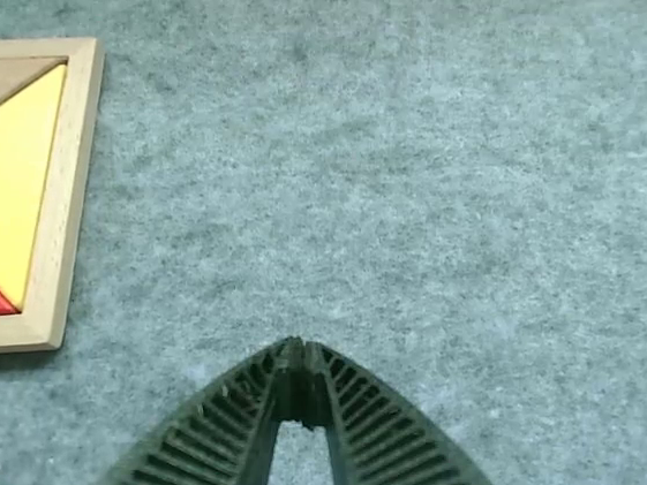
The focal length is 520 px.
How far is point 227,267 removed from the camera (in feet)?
0.572

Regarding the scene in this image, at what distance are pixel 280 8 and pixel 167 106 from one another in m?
0.067

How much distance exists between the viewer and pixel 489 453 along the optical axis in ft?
0.493

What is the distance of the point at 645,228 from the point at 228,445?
0.162 m

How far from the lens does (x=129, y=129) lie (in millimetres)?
199

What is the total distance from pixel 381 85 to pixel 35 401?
0.162 metres

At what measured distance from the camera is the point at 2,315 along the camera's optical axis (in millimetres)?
160

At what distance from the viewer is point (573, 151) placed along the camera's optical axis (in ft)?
0.638

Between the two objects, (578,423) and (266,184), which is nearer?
(578,423)

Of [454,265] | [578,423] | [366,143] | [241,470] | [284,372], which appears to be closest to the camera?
[241,470]

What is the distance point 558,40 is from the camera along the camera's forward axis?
0.718ft

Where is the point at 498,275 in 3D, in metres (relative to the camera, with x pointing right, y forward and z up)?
(0.059, 0.173, -0.011)

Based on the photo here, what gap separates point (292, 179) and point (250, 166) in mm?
16

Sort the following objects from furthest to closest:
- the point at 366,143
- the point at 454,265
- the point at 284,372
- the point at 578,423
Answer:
the point at 366,143
the point at 454,265
the point at 578,423
the point at 284,372

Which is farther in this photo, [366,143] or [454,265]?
[366,143]

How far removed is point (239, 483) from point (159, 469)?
14mm

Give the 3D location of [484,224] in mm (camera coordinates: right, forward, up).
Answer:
(57, 181, 6)

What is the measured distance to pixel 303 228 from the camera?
0.592ft

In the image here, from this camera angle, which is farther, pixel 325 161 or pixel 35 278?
pixel 325 161

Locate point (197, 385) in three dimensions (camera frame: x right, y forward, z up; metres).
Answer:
(-0.038, 0.159, -0.044)

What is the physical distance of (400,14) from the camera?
224mm

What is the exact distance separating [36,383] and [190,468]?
0.099 m

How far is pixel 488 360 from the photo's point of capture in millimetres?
161
